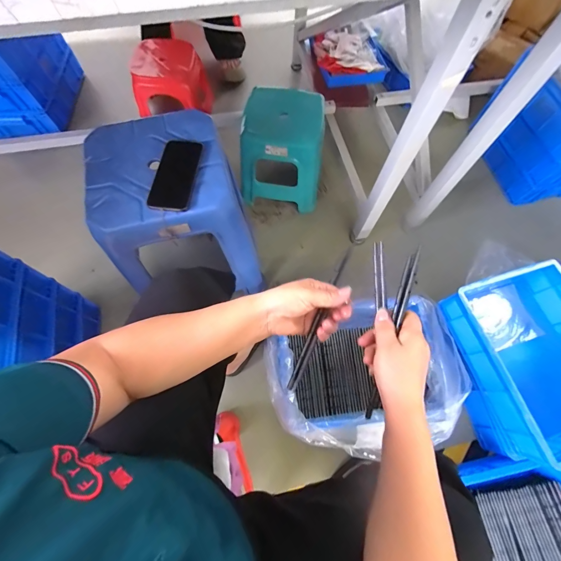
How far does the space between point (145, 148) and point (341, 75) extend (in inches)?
31.73

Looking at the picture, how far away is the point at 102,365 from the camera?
1.033ft

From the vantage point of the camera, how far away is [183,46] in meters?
0.99

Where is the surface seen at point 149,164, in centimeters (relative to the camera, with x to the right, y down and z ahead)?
(-26.3, -23.5, 57.6)

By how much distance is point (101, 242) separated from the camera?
21.31 inches

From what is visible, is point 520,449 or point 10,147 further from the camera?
point 10,147

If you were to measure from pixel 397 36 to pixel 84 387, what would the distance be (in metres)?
1.50

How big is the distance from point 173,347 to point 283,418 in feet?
1.51

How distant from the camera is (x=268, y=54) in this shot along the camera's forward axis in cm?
171.2

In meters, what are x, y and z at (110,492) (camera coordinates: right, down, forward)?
(-0.130, 0.161, 0.218)

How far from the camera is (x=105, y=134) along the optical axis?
0.59 metres

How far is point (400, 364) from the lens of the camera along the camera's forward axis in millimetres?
335

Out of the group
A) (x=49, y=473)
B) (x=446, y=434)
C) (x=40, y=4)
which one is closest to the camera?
(x=49, y=473)

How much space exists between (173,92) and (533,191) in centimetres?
131.9

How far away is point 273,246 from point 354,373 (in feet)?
1.51

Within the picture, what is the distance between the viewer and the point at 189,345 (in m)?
0.34

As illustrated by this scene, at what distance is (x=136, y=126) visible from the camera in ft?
1.96

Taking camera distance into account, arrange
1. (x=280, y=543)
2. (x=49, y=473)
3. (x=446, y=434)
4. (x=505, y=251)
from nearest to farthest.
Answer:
(x=49, y=473) < (x=280, y=543) < (x=446, y=434) < (x=505, y=251)

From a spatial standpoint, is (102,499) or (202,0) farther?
(202,0)

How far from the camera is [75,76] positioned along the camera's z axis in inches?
46.41

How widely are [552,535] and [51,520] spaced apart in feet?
3.31

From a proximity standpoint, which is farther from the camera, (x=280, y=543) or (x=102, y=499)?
(x=280, y=543)

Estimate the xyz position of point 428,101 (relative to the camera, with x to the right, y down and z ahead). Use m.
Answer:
(0.268, -0.324, 0.516)
